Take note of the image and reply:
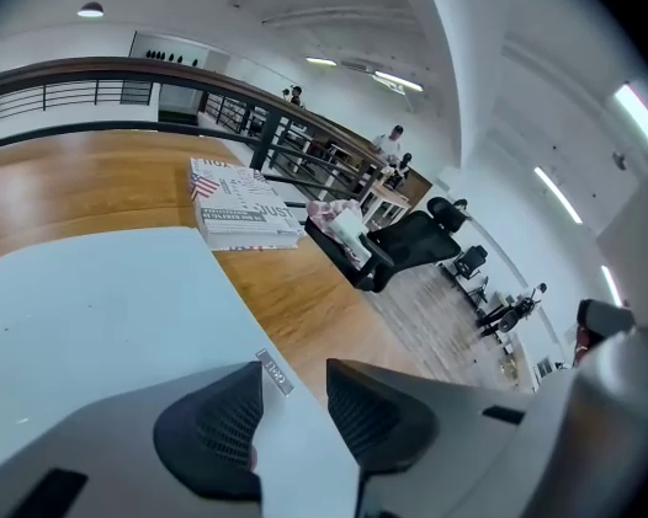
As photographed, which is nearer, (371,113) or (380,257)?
(380,257)

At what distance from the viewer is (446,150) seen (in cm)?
419.7

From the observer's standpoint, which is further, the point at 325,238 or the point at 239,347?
the point at 325,238

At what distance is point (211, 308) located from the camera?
12.1 cm

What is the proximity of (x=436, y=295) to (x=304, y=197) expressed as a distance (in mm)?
2613

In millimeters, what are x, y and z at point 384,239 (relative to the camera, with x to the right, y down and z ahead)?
(435, -143, 1322)

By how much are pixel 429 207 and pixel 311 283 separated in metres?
1.30

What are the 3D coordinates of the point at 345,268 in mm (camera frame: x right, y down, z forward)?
(116, 52, 1000)

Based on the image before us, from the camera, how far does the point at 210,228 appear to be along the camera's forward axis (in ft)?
0.69

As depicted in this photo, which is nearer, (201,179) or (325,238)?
(201,179)

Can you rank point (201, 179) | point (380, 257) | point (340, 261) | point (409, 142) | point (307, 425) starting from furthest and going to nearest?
point (409, 142) → point (340, 261) → point (380, 257) → point (201, 179) → point (307, 425)

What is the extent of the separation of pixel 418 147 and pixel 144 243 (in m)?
6.02

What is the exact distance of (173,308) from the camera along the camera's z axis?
100mm

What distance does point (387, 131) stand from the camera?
15.658 ft

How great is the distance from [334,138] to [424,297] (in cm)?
239.9

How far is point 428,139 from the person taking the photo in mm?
4348

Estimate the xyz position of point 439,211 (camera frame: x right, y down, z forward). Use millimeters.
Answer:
(795, -335, 1199)

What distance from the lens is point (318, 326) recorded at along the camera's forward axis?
0.24 meters

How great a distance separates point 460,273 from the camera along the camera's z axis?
165.91 inches

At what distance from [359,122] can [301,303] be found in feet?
21.23

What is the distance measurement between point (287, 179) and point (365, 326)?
106.6cm

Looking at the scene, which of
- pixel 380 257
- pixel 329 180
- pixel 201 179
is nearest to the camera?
pixel 201 179

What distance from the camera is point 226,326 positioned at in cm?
11.8
